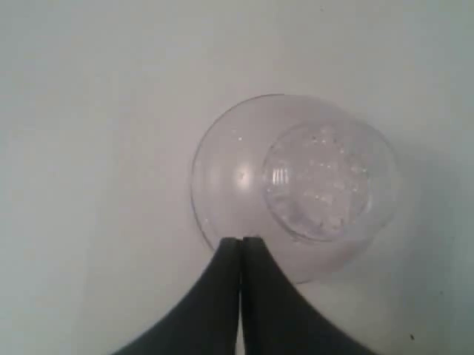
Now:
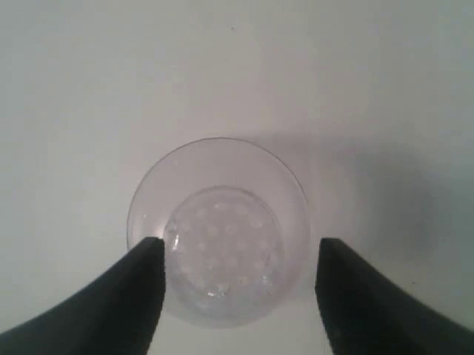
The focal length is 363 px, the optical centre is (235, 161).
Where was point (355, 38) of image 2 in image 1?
[416, 50]
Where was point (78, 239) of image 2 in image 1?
[114, 167]
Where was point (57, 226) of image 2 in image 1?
[95, 148]
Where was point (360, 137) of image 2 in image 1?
[407, 140]
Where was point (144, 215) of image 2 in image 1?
[190, 160]
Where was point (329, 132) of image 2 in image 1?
[381, 127]
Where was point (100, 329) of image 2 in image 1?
on the gripper
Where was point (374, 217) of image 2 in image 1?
[408, 219]
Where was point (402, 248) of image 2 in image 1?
[429, 255]
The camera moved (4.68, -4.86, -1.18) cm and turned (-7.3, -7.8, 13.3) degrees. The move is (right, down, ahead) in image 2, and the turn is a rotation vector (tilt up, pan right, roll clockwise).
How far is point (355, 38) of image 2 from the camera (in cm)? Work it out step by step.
In image 1: (416, 50)
Lens distortion: small
Corrected for the turn = (416, 50) rotated by (7.3, 7.8, -13.3) degrees = (454, -66)
Shift in y = -66 - 38 = -104 px
Pixels from centre = -66 - 161 = -227 px
Depth = (focal length * move down - pixels from centre * move ahead) / shift = (363 * (-4.86) - (-227) * (-1.18)) / (-104) = (-1764.18 - 267.86) / (-104) = -2032.04 / (-104) = 19.5 cm
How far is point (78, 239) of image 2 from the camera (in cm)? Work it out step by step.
In image 1: (114, 167)
Lens distortion: small
Corrected for the turn = (114, 167) rotated by (7.3, 7.8, -13.3) degrees = (166, 143)
Shift in y = 143 - 239 = -96 px
Pixels from centre = 143 - 161 = -18 px
Depth = (focal length * move down - pixels from centre * move ahead) / shift = (363 * (-4.86) - (-18) * (-1.18)) / (-96) = (-1764.18 - 21.24) / (-96) = -1785.42 / (-96) = 18.6 cm
